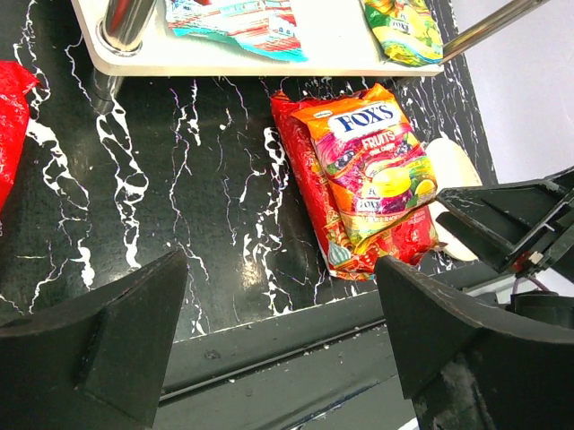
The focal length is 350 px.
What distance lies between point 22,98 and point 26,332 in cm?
22.7

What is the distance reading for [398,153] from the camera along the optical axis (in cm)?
37.3

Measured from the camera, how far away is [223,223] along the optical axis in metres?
0.333

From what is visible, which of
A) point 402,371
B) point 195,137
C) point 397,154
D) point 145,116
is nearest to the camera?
point 402,371

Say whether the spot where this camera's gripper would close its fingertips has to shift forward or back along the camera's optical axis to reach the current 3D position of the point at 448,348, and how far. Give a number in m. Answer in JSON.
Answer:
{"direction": "back", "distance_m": 0.060}

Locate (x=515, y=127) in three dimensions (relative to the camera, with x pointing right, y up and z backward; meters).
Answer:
(0.483, 0.193, -0.737)

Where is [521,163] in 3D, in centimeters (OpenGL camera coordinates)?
(49.3, 11.6, -73.2)

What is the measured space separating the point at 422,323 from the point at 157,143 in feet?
0.909

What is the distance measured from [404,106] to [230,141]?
0.342m

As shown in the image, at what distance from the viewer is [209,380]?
30.4cm

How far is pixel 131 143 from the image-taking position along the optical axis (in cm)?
29.7

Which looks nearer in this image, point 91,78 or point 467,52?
point 91,78

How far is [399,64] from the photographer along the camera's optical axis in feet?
1.483

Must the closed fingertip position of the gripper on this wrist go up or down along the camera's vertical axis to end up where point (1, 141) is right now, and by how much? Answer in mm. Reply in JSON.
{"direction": "up", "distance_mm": 66}

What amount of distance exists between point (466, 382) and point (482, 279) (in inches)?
24.79

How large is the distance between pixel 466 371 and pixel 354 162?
0.285 m

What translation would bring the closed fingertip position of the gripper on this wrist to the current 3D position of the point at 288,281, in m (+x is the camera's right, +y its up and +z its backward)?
(0.002, -0.046, -0.214)

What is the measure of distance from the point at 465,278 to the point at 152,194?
1.727 ft

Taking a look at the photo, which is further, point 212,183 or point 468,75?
point 468,75

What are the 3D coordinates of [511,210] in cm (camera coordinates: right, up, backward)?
(18.6, 0.6, -28.8)

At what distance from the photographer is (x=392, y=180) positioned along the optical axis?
0.366 m

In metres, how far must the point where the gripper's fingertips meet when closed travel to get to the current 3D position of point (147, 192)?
0.193

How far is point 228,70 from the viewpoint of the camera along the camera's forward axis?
0.298 meters

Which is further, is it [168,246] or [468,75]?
[468,75]

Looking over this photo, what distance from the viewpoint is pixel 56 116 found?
10.53 inches

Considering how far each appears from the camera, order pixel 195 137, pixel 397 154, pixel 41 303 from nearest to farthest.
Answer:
pixel 41 303 < pixel 195 137 < pixel 397 154

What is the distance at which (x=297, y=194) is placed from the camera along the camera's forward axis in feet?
1.293
